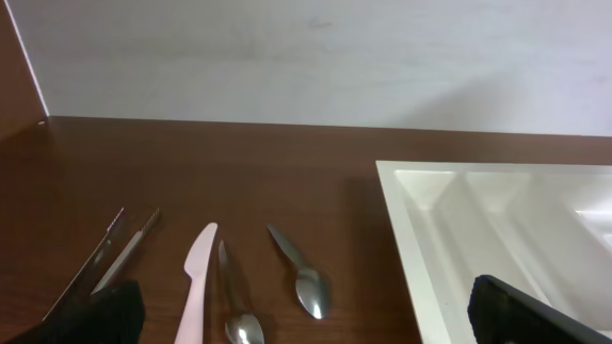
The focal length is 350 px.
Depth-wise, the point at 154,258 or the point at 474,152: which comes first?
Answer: The point at 154,258.
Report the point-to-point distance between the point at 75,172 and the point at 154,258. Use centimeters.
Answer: Approx. 24 cm.
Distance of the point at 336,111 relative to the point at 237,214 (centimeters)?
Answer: Approx. 29 cm.
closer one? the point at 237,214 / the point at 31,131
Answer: The point at 237,214.
